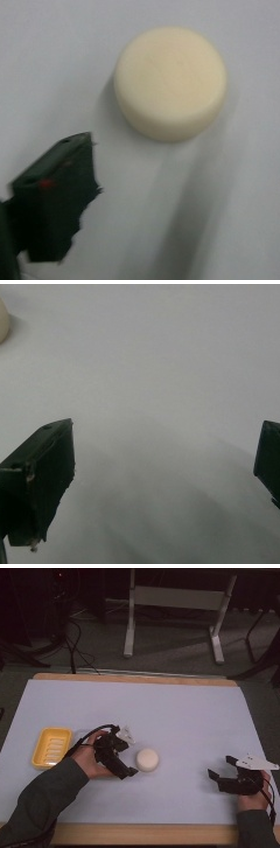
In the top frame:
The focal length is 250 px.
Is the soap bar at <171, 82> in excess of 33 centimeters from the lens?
No.

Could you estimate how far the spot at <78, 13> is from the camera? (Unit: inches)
It's roughly 7.7 inches from the lens.

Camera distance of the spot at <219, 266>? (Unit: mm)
About 141 millimeters from the camera.

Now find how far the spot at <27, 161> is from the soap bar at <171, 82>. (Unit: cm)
Approximately 10.1 centimeters.

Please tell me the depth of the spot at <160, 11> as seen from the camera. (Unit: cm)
About 19.4 centimeters from the camera.

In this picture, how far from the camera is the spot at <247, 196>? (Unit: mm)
150 millimeters, roughly.

